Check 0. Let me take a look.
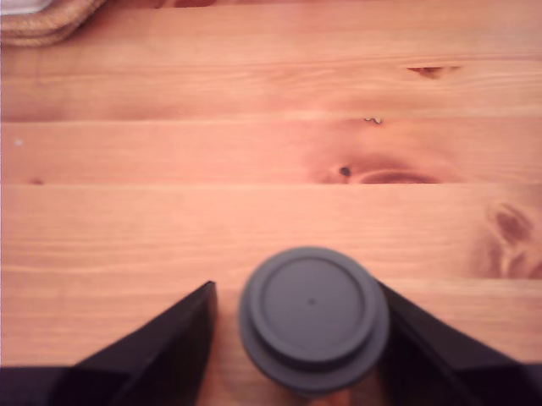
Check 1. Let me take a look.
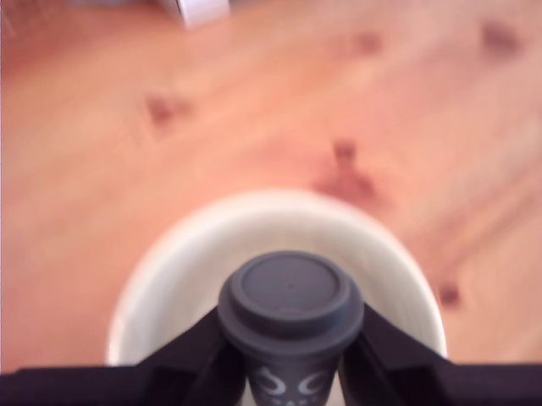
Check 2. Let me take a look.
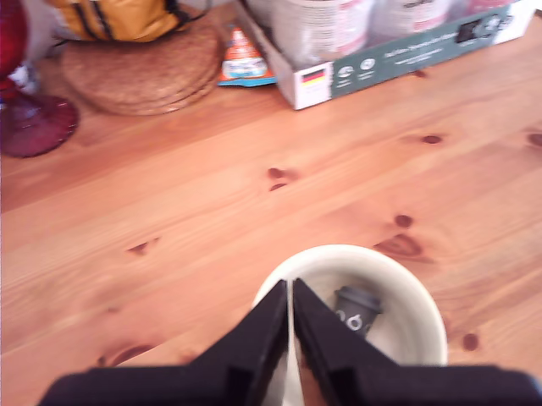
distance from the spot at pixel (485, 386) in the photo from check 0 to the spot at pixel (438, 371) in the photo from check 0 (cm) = 1.7
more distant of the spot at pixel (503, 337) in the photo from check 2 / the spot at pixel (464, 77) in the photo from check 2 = spot at pixel (464, 77) in the photo from check 2
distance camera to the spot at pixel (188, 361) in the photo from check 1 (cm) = 8.1
